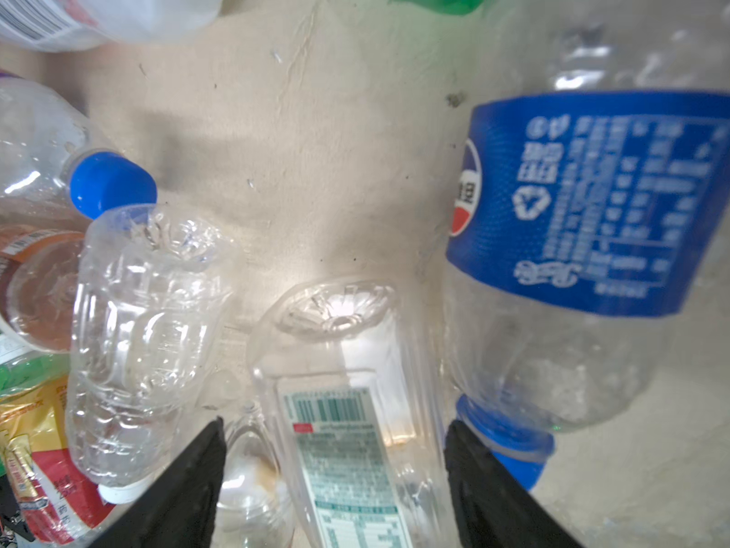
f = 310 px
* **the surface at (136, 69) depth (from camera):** 0.15 m
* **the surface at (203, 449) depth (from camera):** 0.08 m
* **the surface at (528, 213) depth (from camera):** 0.07 m
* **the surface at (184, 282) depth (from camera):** 0.12 m
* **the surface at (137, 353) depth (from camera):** 0.12 m
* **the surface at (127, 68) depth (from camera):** 0.15 m
